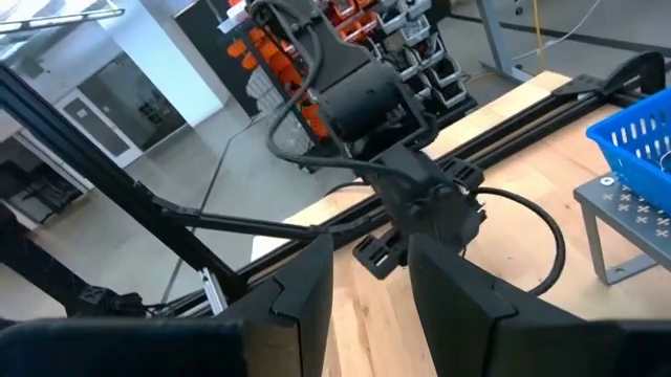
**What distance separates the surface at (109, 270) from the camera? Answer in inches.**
136.9 inches

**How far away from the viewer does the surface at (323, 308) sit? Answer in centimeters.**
8.2 centimeters

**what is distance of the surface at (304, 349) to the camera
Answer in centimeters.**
6.2 centimeters

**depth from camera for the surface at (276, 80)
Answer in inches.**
95.0 inches

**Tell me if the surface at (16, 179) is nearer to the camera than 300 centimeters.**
no

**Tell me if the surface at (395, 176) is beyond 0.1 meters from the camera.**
yes

